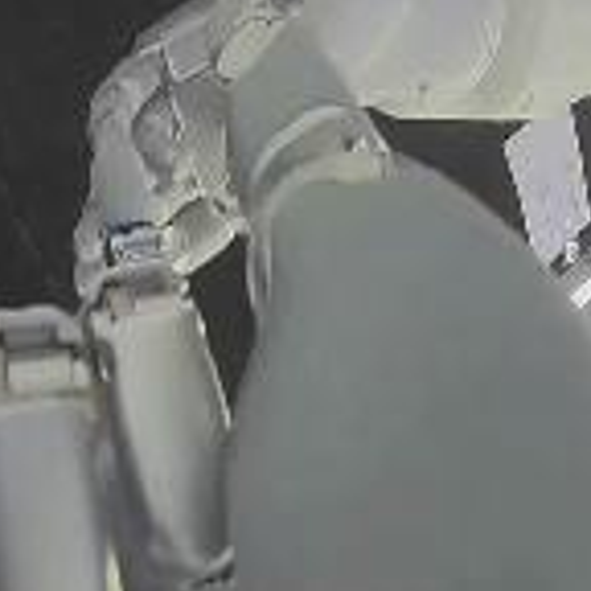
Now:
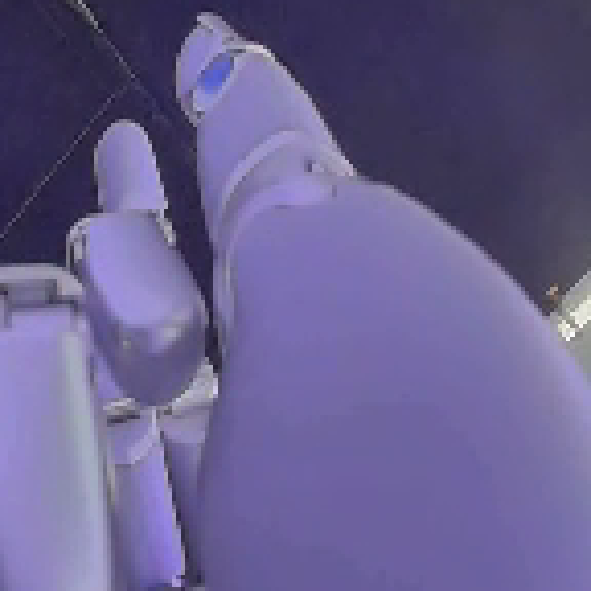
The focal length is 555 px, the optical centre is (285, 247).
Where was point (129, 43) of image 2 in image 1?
out of view
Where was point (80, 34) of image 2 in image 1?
out of view
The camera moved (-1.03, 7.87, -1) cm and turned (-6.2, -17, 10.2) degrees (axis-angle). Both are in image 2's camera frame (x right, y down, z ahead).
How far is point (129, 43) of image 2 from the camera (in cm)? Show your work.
Match in image 1: out of view, so can't triangulate
Depth by eye ~ 101.7 cm
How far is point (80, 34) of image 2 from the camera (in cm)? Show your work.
Match in image 1: out of view, so can't triangulate
Depth by eye ~ 94.8 cm
